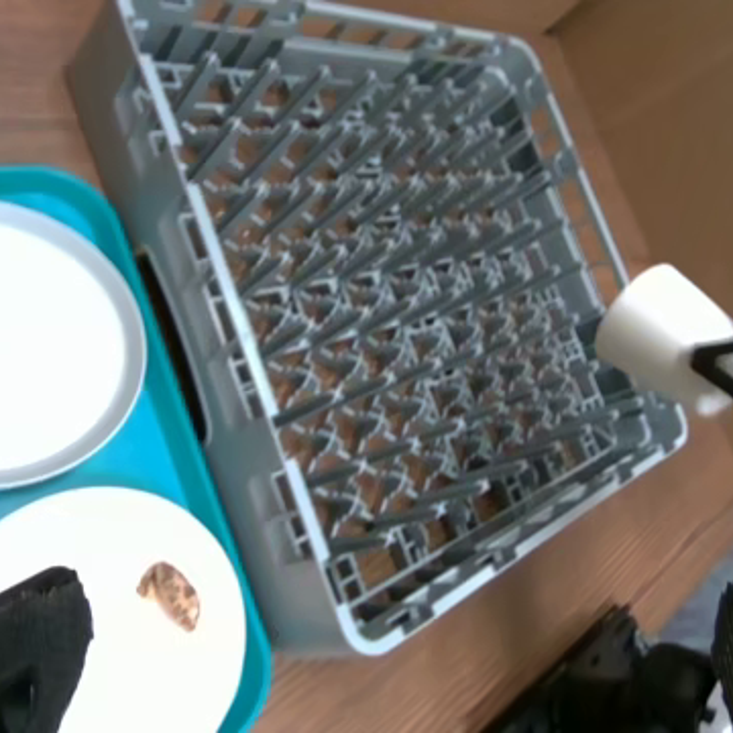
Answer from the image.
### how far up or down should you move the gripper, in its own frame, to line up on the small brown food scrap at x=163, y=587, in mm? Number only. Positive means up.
-245

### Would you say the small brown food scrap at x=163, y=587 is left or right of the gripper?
left

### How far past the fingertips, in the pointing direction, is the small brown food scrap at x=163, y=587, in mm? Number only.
252

